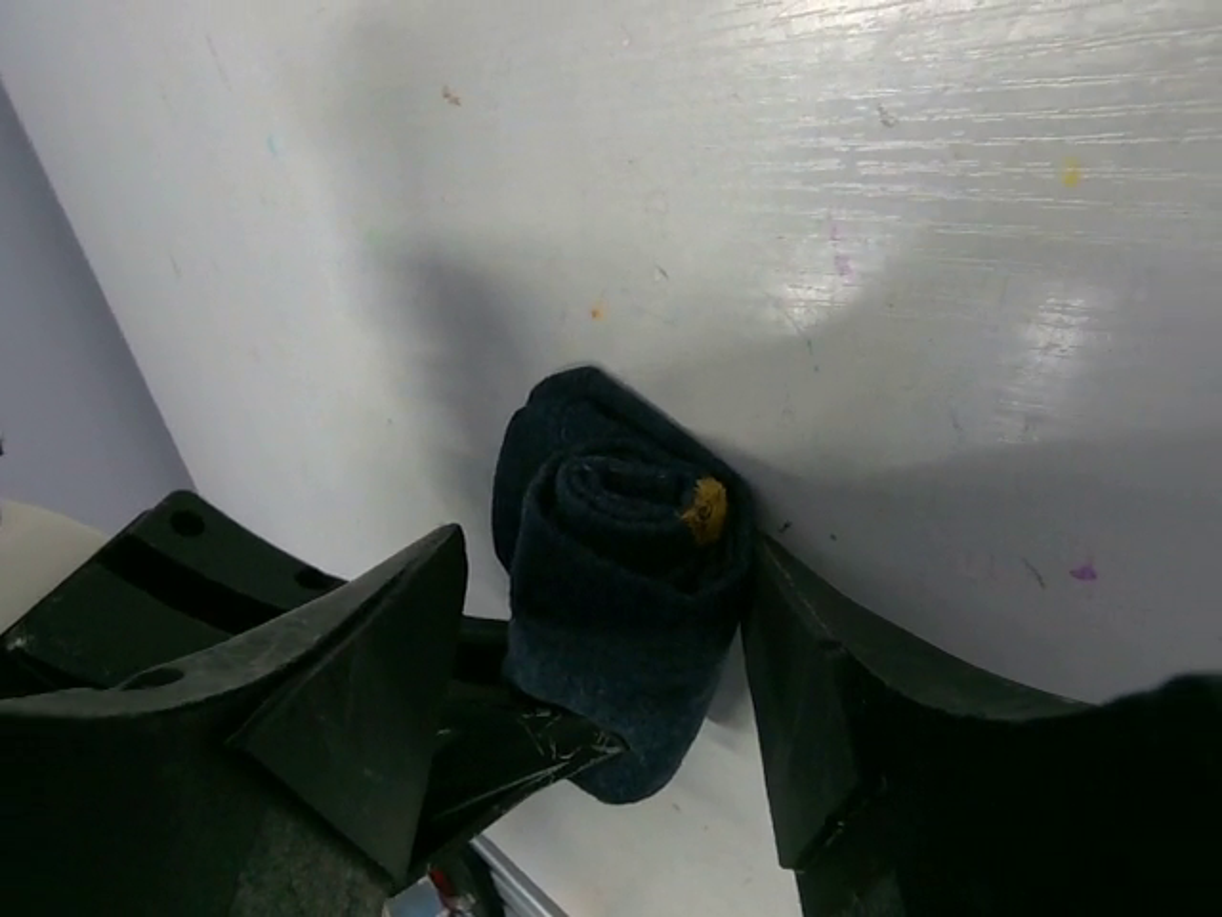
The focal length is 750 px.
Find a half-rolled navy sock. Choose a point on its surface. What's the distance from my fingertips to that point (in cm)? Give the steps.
Where the fingertips would meet: at (599, 548), depth ≈ 14.9 cm
Half-rolled navy sock: at (621, 520), depth ≈ 13.7 cm
Forward = object depth - fingertip depth = 13.7 - 14.9 = -1.2 cm
Right of the fingertips ≈ 0.4 cm
Down from the fingertips ≈ -0.6 cm
Total distance = √(forward² + right² + down²) = √((-1.2)² + 0.4² + (-0.6)²) = 1.4 cm
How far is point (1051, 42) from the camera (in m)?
0.080
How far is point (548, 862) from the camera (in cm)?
34.7
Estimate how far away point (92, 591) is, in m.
0.155
